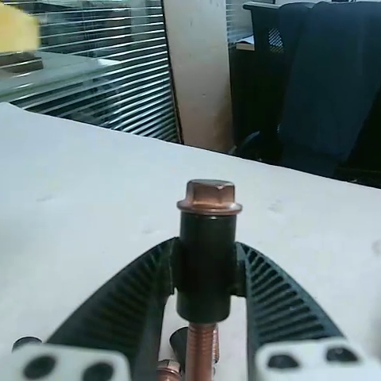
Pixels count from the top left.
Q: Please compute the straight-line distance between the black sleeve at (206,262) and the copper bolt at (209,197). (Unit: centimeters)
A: 2.2
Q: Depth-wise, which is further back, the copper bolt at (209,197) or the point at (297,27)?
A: point at (297,27)
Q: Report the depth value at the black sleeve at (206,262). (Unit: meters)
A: 0.119
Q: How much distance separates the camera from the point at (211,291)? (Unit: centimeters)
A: 12.1
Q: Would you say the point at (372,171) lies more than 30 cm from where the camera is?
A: Yes.
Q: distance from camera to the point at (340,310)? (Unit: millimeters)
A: 267
